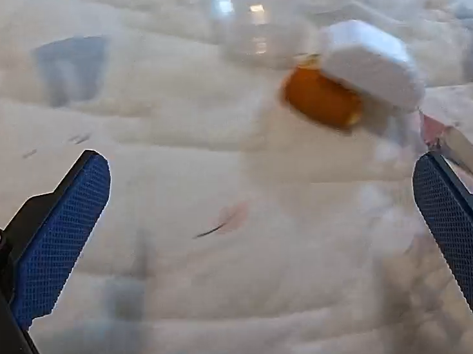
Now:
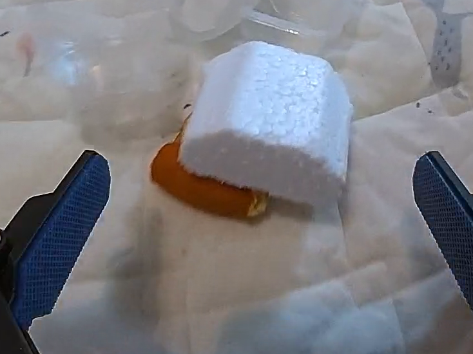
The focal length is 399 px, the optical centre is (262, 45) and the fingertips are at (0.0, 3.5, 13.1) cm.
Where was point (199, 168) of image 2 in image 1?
[337, 73]
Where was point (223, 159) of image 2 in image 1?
[358, 67]
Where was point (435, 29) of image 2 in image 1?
[470, 43]
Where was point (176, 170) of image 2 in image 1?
[307, 83]
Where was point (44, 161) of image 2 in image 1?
[197, 68]
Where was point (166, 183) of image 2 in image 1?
[292, 96]
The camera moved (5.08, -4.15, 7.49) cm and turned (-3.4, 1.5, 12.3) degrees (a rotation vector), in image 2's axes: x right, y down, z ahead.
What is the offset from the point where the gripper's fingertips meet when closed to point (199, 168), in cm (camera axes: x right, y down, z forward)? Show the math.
In image 1: (337, 73)
Lens distortion: small
With the camera's turn undone = (337, 73) rotated by (3.4, -1.5, -12.3) degrees = (328, 34)
Shift in y = 34 - 168 = -134 px
Pixels from centre = 34 - 45 = -11 px
Depth = (focal length * move down - pixels from centre * move ahead) / shift = (399 * (-4.15) - (-11) * 7.49) / (-134) = (-1655.85 - (-82.39)) / (-134) = -1573.46 / (-134) = 11.7 cm
Right of the camera ≈ -1.9 cm
Down from the camera ≈ 3.8 cm
From the fingertips = (right, down, depth) - fingertips = (-1.9, 3.8, 11.7) - (0.0, 3.5, 13.1) = (-1.9, 0.3, -1.4) cm
Between the fingers? yes
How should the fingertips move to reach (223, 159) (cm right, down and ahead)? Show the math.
In image 1: (358, 67)
Lens distortion: small
With the camera's turn undone = (358, 67) rotated by (3.4, -1.5, -12.3) degrees = (347, 24)
Shift in y = 24 - 159 = -135 px
Pixels from centre = 24 - 45 = -21 px
Depth = (focal length * move down - pixels from centre * move ahead) / shift = (399 * (-4.15) - (-21) * 7.49) / (-135) = (-1655.85 - (-157.29)) / (-135) = -1498.56 / (-135) = 11.1 cm
Right of the camera = (x - centre x) * depth / focal length = (223 - 262) * 11.1 / 399 = -1.1 cm
Down from the camera = (y - centre y) * depth / focal length = (159 - 45) * 11.1 / 399 = 3.2 cm
From the fingertips = (right, down, depth) - fingertips = (-1.1, 3.2, 11.1) - (0.0, 3.5, 13.1) = (-1.1, -0.3, -2.0) cm
Between the fingers? yes
